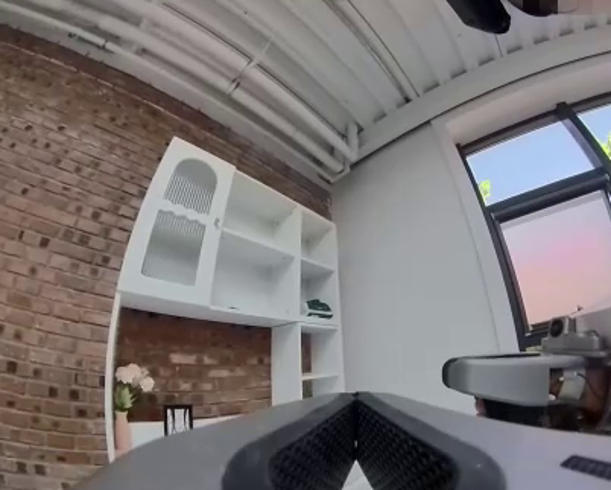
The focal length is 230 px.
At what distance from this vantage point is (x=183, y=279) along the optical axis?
79.4 centimetres

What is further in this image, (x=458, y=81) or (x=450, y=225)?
(x=458, y=81)

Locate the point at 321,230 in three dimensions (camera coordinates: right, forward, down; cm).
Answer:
(10.3, 152.7, -9.7)

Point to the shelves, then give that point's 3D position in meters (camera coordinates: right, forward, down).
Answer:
(246,251), at (-0.287, 1.135, 0.031)

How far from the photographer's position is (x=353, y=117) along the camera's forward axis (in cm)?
191.4

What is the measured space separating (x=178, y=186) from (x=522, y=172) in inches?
80.14

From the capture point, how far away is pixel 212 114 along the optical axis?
5.063ft

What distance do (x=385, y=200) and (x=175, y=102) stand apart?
1616 mm

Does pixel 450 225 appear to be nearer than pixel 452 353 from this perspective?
No

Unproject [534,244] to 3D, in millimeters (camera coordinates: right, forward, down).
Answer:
(1416, 1008, -53)

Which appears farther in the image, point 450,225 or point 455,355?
point 450,225

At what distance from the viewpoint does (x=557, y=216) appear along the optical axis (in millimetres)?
936

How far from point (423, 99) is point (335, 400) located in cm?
220.2

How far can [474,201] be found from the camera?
1.131 m

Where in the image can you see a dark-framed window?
(558, 215)

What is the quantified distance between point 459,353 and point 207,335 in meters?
1.267

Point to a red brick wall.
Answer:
(3, 267)

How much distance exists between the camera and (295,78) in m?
1.649

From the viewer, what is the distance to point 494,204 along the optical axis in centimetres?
121.7

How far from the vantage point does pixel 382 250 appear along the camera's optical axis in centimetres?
150.3
